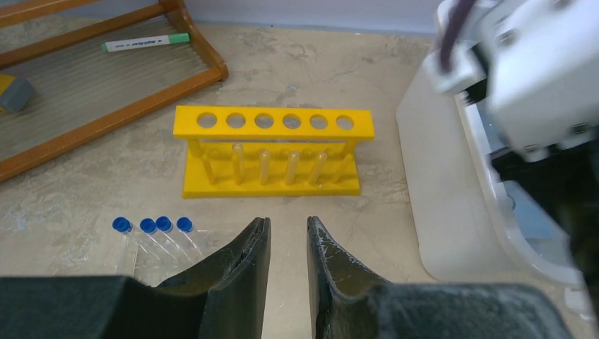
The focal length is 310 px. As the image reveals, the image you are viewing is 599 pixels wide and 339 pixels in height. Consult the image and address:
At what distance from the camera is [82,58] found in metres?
0.445

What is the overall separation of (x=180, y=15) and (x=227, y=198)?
0.296 meters

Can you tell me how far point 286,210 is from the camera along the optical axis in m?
0.400

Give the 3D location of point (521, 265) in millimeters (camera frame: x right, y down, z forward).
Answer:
(168, 71, 232)

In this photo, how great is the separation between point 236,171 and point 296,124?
0.091 metres

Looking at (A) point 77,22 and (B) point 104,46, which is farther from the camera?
(A) point 77,22

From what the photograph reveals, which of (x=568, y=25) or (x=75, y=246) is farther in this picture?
(x=75, y=246)

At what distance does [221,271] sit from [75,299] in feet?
0.167

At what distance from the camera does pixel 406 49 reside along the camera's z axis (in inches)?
22.82

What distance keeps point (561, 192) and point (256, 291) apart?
0.164m

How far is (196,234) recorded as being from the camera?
36.9 cm

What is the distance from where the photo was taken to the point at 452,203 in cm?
32.1

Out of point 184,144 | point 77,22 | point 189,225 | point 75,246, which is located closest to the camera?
point 189,225

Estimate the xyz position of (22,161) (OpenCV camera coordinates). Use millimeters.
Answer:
(-329, -13, 353)

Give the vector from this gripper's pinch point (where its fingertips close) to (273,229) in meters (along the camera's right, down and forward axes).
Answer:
(-0.031, 0.049, 0.238)

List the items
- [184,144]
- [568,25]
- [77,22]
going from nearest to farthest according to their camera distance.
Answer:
[568,25] < [184,144] < [77,22]

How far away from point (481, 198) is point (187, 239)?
319 millimetres

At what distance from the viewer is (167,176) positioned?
39.6 cm

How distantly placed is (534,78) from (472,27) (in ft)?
0.124

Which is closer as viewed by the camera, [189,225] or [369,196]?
[189,225]

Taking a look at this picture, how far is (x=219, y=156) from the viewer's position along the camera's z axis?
0.397 m

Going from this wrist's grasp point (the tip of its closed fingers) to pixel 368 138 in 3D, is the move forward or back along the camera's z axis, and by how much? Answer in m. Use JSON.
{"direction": "forward", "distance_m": 0.216}

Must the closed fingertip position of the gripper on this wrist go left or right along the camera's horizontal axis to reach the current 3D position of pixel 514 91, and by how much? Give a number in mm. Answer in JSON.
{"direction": "right", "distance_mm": 90}

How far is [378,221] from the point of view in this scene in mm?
413

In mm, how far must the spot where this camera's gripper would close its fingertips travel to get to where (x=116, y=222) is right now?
214

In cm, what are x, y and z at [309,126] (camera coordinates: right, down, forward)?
(0.7, -5.3, 35.3)

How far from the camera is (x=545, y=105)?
0.119 meters
